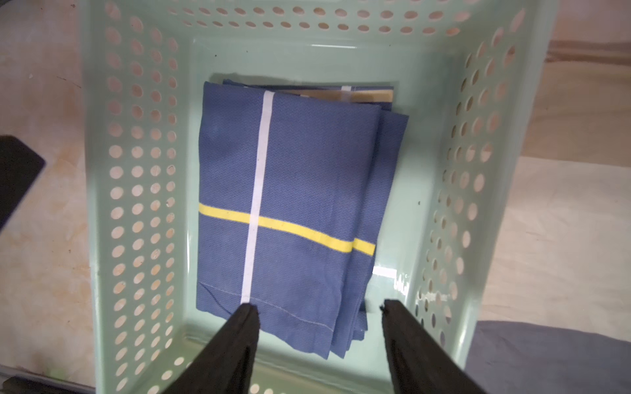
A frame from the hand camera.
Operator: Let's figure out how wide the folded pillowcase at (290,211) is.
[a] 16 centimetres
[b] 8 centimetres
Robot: a
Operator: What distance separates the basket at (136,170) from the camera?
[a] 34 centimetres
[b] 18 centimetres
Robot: b
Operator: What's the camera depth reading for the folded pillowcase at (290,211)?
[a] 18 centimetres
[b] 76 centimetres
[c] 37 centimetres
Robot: a
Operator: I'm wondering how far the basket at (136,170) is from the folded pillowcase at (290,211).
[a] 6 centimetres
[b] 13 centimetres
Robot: b
